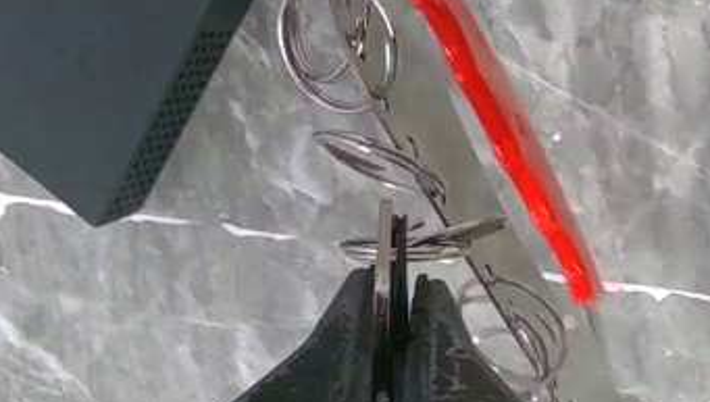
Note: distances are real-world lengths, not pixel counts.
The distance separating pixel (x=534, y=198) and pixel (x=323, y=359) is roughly 0.167m.
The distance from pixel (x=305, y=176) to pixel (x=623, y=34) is 0.112m.
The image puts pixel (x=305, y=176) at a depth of 0.300m.
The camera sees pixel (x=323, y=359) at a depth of 0.105m.
